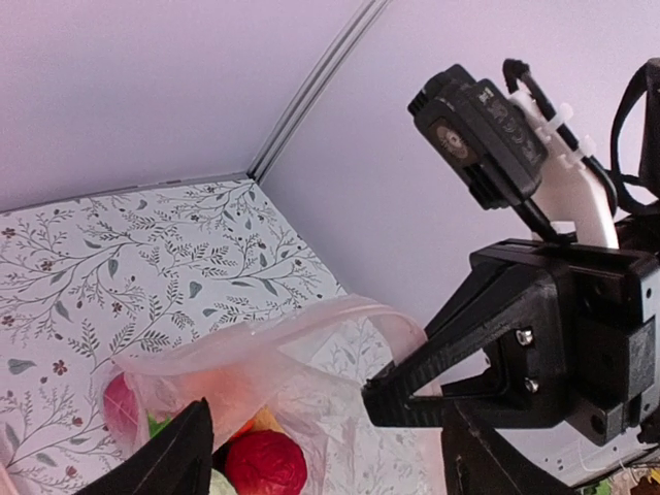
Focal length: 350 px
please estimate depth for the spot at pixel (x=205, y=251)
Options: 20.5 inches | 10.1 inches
20.5 inches
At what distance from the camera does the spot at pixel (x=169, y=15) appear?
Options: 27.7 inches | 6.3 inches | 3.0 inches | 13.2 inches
13.2 inches
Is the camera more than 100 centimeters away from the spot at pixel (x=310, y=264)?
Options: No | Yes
No
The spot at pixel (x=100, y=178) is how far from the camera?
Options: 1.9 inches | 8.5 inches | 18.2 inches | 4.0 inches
18.2 inches
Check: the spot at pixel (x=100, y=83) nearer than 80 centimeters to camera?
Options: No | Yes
Yes
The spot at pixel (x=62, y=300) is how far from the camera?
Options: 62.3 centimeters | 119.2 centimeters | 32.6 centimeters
32.6 centimeters
